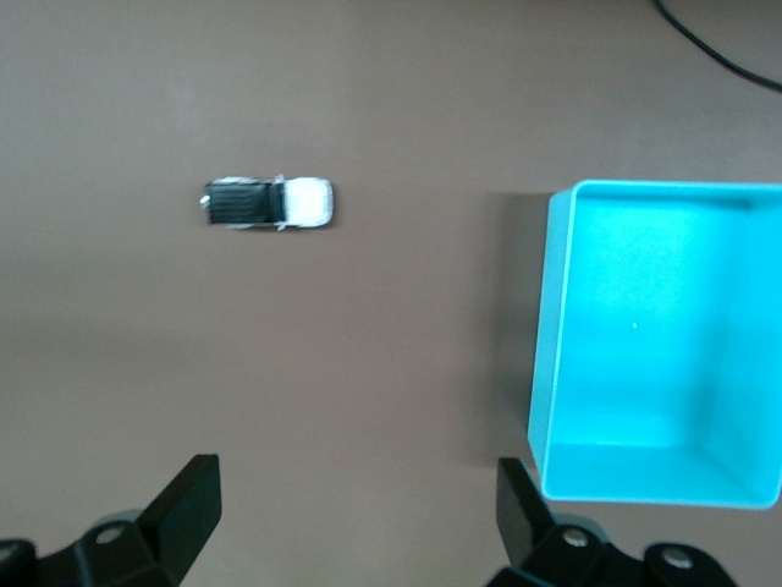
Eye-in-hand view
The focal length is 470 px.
Seen from the camera, the bin at (x=549, y=330) lies at a depth of forty-eight centimetres.
Seen from the wrist camera, the bin at (x=549, y=330) is offset from the fingertips by seventeen centimetres to the right.
